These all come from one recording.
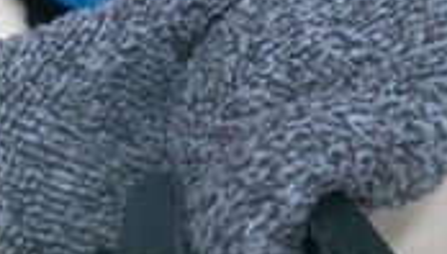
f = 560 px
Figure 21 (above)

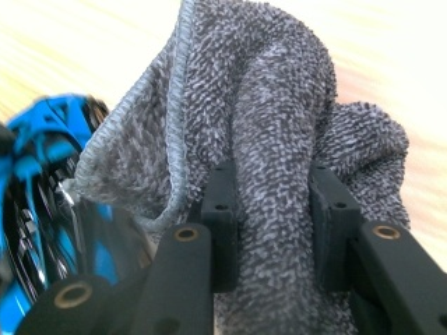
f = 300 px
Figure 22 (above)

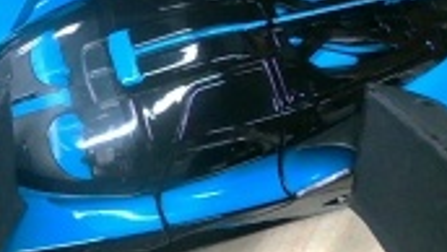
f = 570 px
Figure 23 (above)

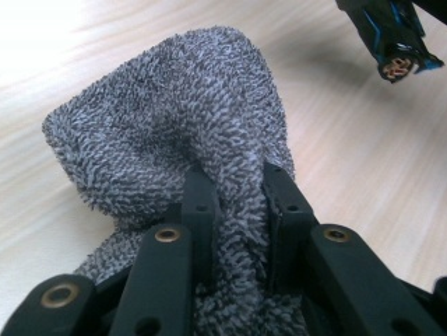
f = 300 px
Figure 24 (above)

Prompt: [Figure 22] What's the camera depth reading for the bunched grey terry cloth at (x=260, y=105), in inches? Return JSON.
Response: {"value_in": 3.4}

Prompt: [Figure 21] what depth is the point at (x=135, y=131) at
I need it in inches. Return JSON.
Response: {"value_in": 3.6}

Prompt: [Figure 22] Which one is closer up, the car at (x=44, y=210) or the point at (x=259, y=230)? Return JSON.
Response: {"value": "point at (x=259, y=230)"}

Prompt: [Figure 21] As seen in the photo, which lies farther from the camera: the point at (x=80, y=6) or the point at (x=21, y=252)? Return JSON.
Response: {"value": "point at (x=80, y=6)"}

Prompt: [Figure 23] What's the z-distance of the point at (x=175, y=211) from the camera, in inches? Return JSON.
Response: {"value_in": 4.3}

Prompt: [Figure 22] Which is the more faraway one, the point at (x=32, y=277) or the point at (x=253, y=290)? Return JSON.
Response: {"value": "point at (x=32, y=277)"}

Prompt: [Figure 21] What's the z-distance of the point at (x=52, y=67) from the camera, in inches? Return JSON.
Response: {"value_in": 3.5}

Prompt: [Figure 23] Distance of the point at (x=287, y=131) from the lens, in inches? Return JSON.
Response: {"value_in": 4.6}

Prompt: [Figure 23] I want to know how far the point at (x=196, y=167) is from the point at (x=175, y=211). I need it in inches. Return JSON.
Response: {"value_in": 0.4}

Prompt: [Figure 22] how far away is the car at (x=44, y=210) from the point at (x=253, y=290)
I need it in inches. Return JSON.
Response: {"value_in": 4.7}

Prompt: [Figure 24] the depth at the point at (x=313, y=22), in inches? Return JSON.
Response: {"value_in": 11.8}

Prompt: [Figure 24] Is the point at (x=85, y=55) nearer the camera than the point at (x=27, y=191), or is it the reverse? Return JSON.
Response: {"value": "point at (x=27, y=191)"}

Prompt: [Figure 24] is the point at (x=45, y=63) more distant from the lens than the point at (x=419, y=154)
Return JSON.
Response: {"value": false}

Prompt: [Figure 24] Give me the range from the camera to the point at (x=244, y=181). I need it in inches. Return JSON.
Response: {"value_in": 2.9}

